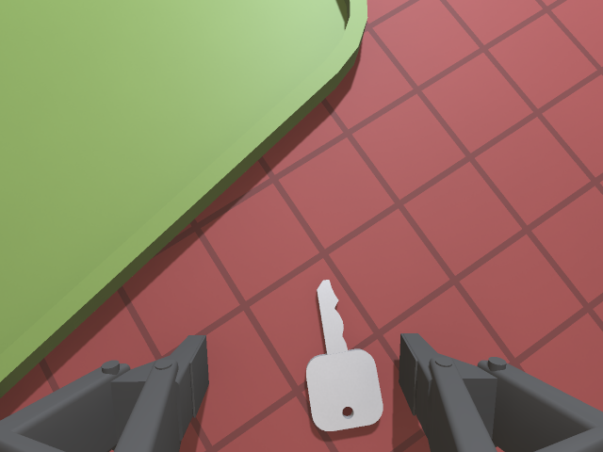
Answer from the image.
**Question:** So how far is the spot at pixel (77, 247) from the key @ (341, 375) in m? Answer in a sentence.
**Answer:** I get 0.108 m.

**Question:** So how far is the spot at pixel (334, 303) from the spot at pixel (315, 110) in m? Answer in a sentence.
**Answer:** I get 0.078 m.

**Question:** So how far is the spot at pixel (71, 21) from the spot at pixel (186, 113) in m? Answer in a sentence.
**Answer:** I get 0.066 m.

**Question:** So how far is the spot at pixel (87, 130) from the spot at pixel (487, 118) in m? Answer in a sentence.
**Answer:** I get 0.162 m.

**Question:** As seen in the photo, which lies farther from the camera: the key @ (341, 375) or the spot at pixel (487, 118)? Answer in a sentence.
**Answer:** The spot at pixel (487, 118) lies farther out.

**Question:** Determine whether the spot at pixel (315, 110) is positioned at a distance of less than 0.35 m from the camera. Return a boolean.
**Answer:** true

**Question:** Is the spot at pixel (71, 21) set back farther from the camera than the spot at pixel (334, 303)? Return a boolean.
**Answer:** true

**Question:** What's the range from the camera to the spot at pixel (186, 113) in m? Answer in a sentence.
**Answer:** The camera is 0.150 m from the spot at pixel (186, 113).

